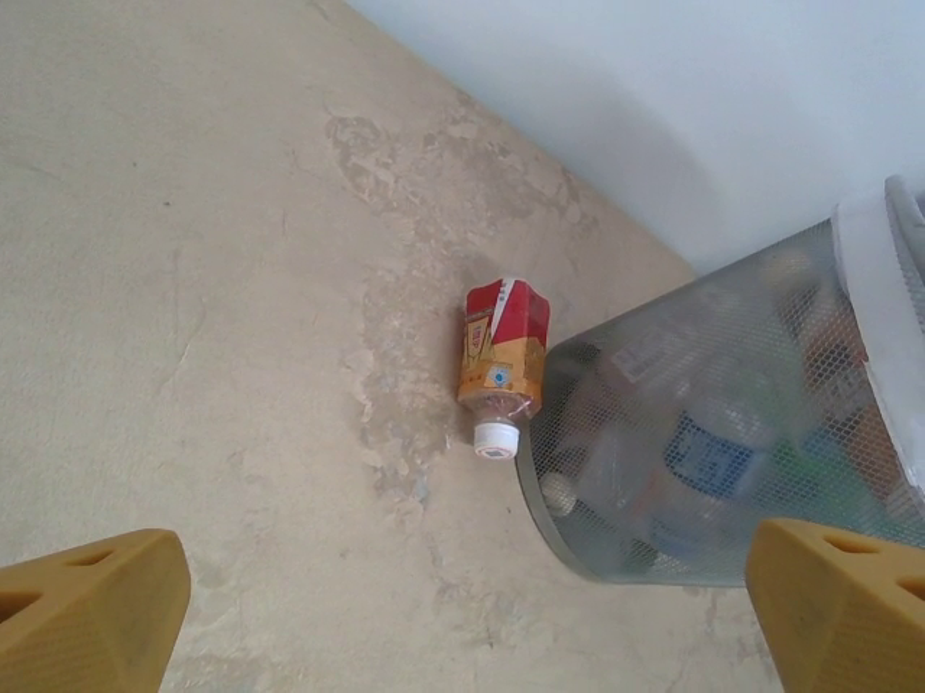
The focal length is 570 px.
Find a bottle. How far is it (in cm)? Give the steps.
Pixel: (506, 314)
Edge pixels: (495, 458), (510, 277)
Size in pixels = sqrt((510 - 495)^2 + (458 - 277)^2) = 182 px
True size: about 13.2 cm
Distance from the camera = focal length * true size / size in pixels = 570 * 13.2 / 182 = 41.3 cm
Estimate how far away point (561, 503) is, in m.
0.42
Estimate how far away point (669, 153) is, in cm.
67.9
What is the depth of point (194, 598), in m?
0.26
